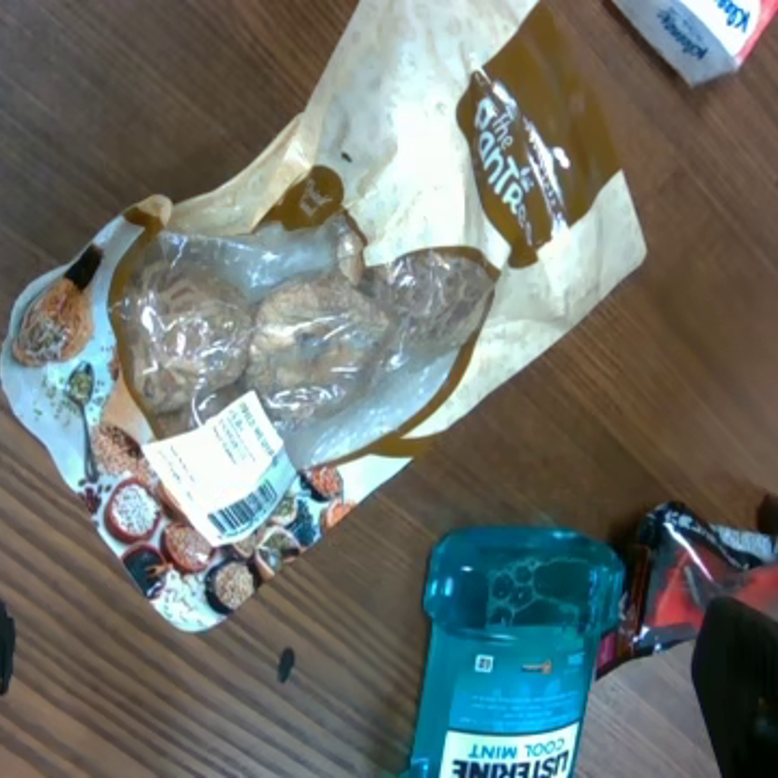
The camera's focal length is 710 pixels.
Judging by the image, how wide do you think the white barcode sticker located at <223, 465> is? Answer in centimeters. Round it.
About 4 cm across.
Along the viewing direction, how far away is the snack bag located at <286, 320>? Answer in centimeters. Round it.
21 cm.
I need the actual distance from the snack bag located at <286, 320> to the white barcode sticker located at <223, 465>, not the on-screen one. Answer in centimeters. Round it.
~5 cm
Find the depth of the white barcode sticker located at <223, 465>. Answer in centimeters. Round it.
It's 22 cm away.
